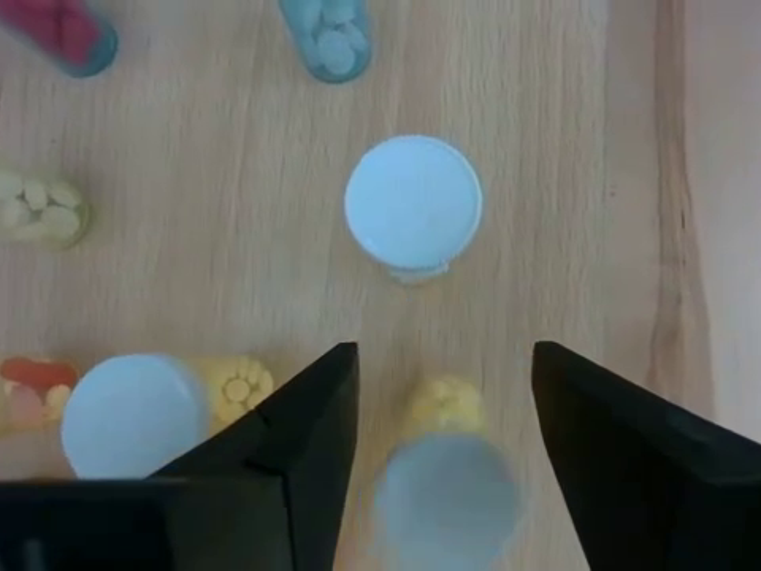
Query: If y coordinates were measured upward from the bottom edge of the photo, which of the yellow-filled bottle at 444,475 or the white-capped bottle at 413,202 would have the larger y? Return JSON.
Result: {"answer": "the white-capped bottle"}
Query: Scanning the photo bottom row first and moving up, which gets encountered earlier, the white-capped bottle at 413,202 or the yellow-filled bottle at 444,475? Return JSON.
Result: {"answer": "the yellow-filled bottle"}
